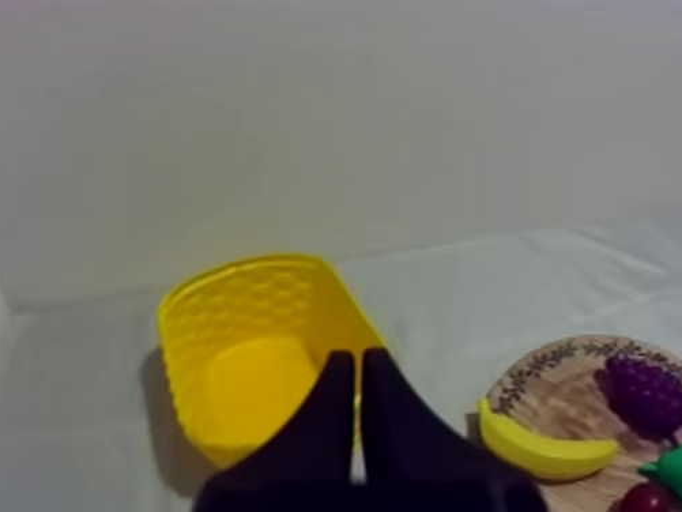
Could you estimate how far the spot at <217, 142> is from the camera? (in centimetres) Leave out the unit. 62.0
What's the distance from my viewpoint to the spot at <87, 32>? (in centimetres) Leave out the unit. 51.3
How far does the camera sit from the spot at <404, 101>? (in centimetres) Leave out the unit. 64.6
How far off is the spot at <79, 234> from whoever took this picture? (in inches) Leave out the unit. 25.0
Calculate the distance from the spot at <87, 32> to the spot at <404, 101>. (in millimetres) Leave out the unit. 398
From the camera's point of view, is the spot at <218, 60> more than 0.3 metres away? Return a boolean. true
